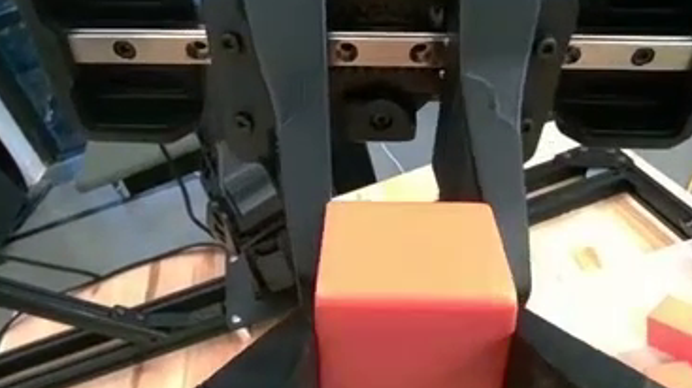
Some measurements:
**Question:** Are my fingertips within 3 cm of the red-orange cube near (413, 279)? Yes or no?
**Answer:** Yes.

